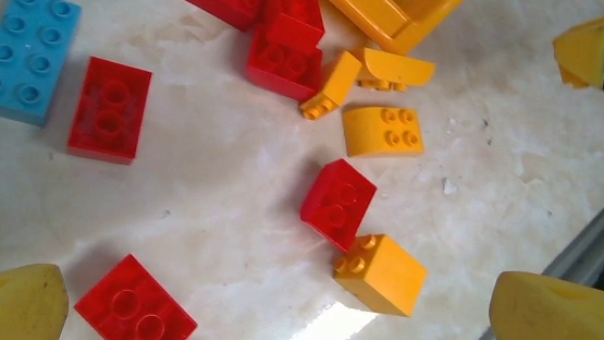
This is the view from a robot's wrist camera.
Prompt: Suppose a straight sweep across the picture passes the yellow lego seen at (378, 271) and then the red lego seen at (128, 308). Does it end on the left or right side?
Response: left

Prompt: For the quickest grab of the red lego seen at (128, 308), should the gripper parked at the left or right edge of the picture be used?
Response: left

